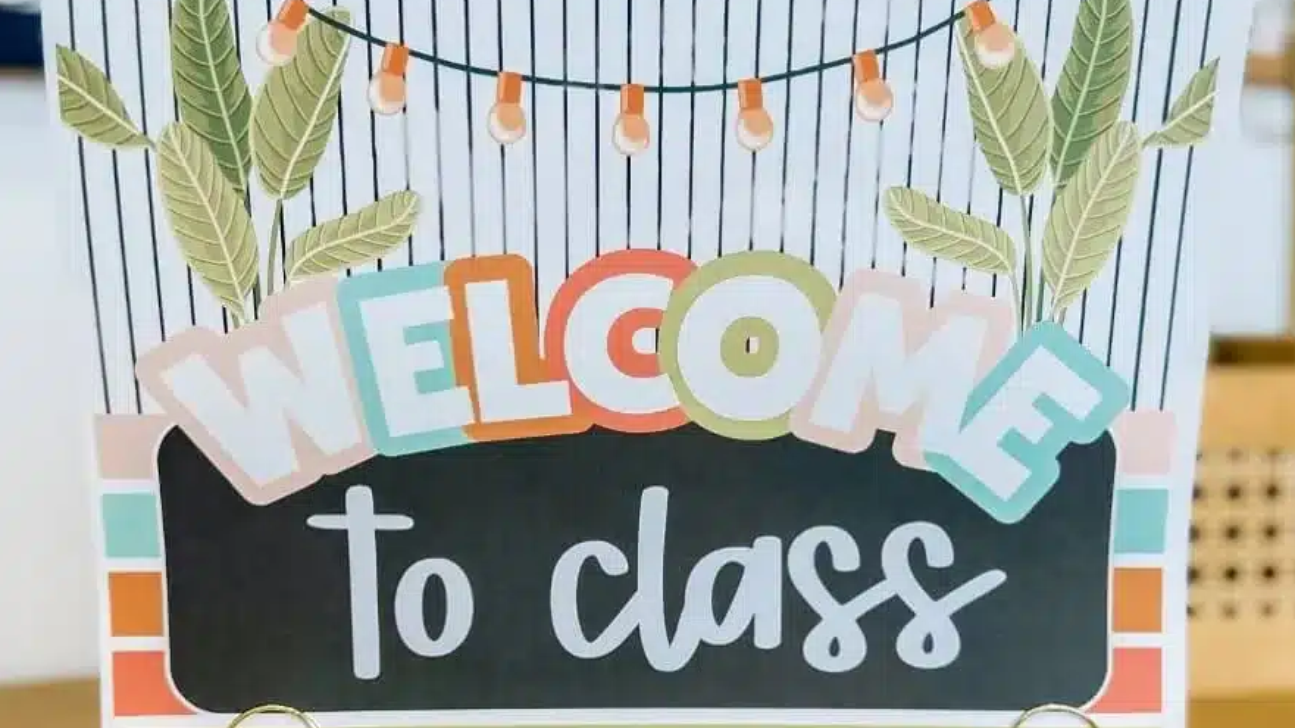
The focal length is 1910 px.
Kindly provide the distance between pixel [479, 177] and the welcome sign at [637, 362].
Approx. 0.058 meters

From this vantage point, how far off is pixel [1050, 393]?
Approx. 0.463 meters

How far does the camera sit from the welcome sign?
Approx. 0.461 meters

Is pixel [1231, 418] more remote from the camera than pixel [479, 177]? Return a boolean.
True

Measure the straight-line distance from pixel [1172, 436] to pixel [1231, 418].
Approx. 0.104 meters

